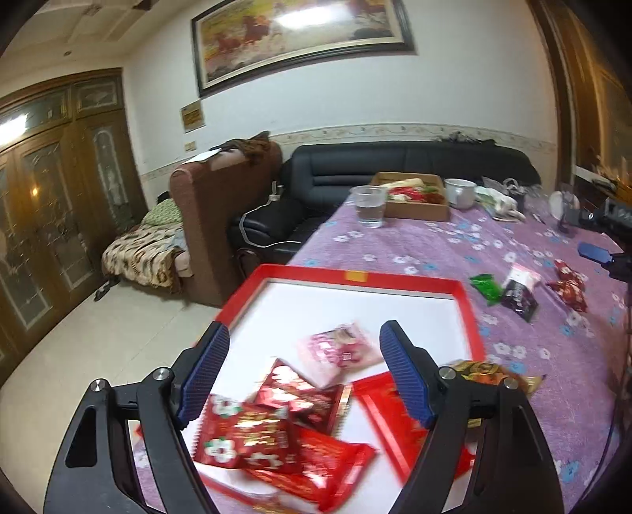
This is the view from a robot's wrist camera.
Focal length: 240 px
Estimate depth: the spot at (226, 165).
The camera is 1.27 meters from the spot at (226, 165).

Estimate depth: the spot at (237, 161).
The camera is 1.35 meters from the spot at (237, 161).

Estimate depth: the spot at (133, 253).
The camera is 1.65 meters from the spot at (133, 253).

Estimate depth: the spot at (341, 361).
The camera is 0.19 meters from the spot at (341, 361).

